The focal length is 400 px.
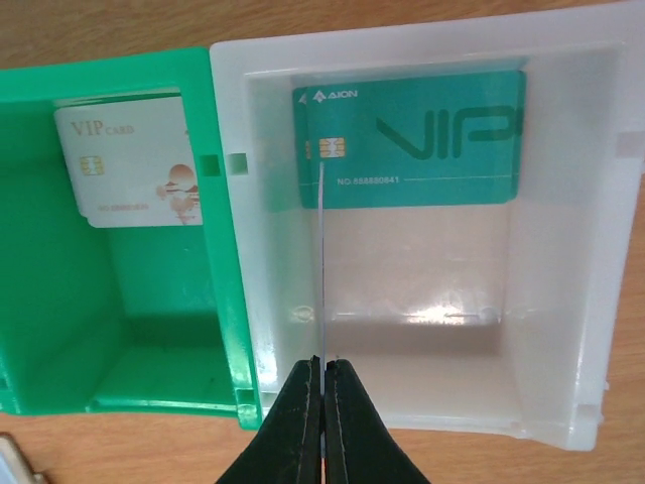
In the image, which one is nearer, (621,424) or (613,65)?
(613,65)

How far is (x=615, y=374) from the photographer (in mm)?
211

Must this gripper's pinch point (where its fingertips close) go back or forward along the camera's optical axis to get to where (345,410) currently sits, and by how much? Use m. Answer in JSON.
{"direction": "back", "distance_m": 0.027}

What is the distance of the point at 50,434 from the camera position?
0.297 meters

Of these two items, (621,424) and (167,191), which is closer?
(167,191)

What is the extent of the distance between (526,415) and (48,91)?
0.730ft

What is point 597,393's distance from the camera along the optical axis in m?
0.130

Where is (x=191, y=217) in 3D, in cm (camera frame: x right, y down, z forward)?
(-6.1, -1.0, 18.9)

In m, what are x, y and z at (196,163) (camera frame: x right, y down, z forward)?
(-0.039, -0.024, 0.126)

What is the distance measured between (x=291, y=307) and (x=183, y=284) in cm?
9.9

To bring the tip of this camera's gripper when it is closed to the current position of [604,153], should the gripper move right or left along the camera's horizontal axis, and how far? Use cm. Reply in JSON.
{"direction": "right", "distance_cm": 7.8}

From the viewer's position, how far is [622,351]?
206 millimetres

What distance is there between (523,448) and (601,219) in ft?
0.601

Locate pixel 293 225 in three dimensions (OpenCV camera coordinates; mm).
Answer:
(-11, -6, 168)

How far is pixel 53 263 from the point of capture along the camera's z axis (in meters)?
0.191

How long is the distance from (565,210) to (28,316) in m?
0.222

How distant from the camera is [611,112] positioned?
105 millimetres

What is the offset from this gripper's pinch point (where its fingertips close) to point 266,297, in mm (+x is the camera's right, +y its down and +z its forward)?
(-19, -13, 42)

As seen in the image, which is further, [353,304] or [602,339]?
[353,304]

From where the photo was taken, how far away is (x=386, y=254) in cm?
20.7

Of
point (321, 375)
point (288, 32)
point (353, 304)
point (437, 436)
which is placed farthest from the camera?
point (437, 436)

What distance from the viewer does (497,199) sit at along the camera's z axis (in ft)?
0.556

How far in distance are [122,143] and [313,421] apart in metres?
0.164

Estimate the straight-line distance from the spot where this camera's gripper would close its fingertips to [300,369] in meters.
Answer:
0.013

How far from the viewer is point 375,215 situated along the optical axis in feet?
0.657

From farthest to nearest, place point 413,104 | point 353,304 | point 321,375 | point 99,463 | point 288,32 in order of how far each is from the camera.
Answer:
point 99,463
point 353,304
point 288,32
point 413,104
point 321,375
